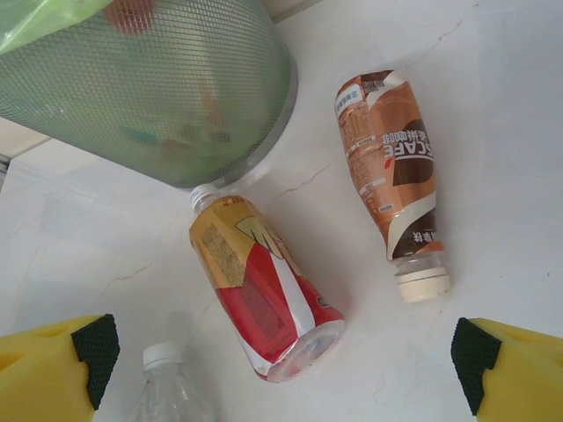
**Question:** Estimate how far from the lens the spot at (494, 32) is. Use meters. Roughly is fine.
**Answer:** Along the camera's viewing axis, the spot at (494, 32) is 0.28 meters out.

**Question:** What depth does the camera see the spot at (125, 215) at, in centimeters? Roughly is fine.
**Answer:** The distance between the lens and the spot at (125, 215) is 45 centimeters.

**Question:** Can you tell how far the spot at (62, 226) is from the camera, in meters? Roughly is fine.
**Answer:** From the viewpoint of this photo, the spot at (62, 226) is 0.52 meters away.

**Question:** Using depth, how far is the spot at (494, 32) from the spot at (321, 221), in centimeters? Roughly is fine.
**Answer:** The distance from the spot at (494, 32) to the spot at (321, 221) is 21 centimeters.

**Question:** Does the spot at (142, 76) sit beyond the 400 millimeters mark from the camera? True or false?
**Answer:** False.

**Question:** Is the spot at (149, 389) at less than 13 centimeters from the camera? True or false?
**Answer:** False.

